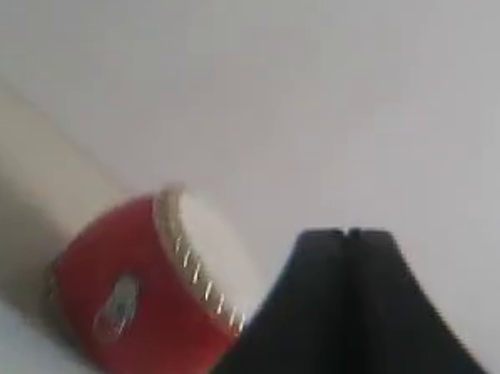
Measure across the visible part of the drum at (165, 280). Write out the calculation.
Actual span ≈ 13.2 cm
Endpoints: (89, 356), (225, 221)
Span in the image = sqrt((225 - 89)^2 + (356 - 221)^2) = 192 px
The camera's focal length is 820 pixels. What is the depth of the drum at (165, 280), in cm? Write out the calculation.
Depth = focal length * actual span / span in the image = 820 * 13.2 / 192 = 56.4 cm
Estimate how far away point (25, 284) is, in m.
0.540
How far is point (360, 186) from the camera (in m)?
0.834
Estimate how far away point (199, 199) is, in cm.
60.4
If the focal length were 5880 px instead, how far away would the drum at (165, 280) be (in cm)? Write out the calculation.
Depth = focal length * actual span / span in the image = 5880 * 13.2 / 192 = 404.2 cm
